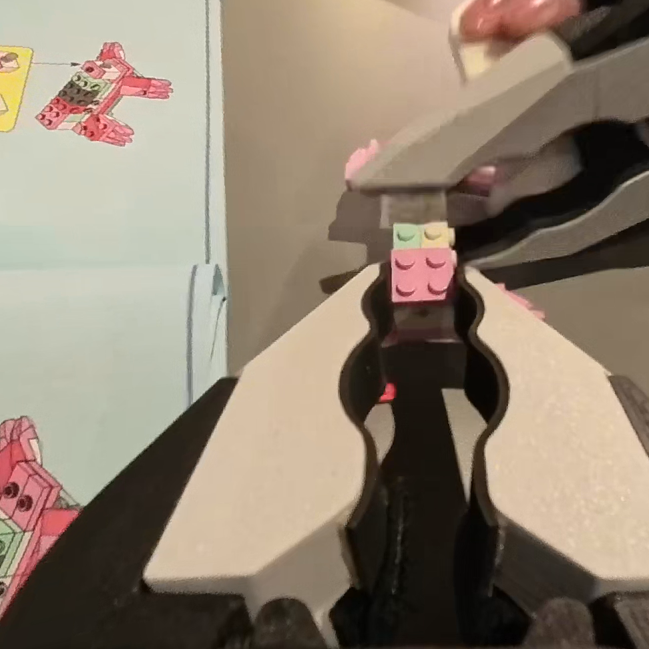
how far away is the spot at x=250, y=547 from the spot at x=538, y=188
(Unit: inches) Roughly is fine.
6 inches
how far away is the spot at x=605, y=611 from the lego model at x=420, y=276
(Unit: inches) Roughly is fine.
4 inches
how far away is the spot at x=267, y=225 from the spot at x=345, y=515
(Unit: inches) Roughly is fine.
6 inches
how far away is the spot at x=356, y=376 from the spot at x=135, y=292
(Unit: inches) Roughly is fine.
3 inches
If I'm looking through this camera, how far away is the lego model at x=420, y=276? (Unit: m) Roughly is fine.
0.14 meters
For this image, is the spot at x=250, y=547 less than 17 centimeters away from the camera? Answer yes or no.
yes
